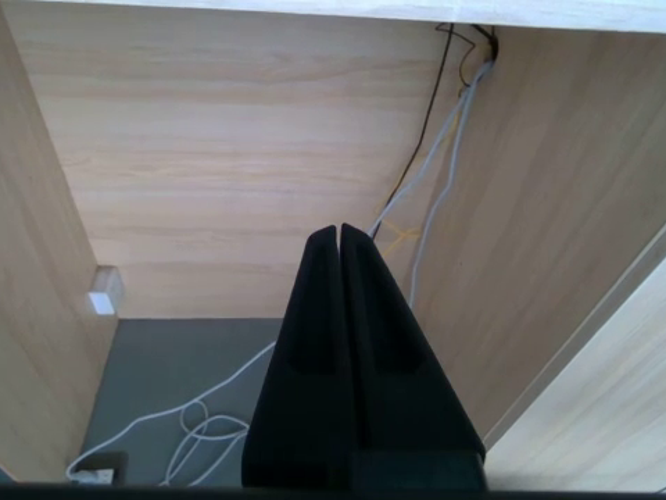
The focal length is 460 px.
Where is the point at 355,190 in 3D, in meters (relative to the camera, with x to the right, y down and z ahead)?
(0.045, -0.116, 0.931)

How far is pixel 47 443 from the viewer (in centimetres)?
81.0

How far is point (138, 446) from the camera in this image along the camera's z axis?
956mm

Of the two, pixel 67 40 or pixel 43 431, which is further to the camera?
pixel 43 431

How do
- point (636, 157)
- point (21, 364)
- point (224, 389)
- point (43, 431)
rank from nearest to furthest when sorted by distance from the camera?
point (636, 157) < point (21, 364) < point (43, 431) < point (224, 389)

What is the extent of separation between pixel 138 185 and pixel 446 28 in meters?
0.60

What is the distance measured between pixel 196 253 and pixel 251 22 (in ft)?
1.65

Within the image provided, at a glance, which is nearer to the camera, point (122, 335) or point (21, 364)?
point (21, 364)

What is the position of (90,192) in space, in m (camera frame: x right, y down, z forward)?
(-0.467, -0.111, 0.875)

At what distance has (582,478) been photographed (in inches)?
30.20

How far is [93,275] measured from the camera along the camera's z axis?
975 millimetres

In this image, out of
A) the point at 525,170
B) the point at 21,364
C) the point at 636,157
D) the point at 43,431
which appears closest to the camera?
the point at 636,157

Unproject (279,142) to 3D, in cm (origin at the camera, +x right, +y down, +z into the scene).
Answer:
(-9.6, -19.3, 83.8)

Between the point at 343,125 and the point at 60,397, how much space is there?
73.1cm

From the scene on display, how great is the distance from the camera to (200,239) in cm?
98.5

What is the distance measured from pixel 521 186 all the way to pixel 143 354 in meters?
0.89

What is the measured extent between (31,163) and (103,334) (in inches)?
17.83

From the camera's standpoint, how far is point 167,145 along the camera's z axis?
82.3 cm

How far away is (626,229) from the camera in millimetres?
474

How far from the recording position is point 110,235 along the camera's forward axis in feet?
3.14

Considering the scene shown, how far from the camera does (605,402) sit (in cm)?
61.4

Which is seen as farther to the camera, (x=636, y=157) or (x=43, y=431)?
(x=43, y=431)

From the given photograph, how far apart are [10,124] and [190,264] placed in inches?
17.80
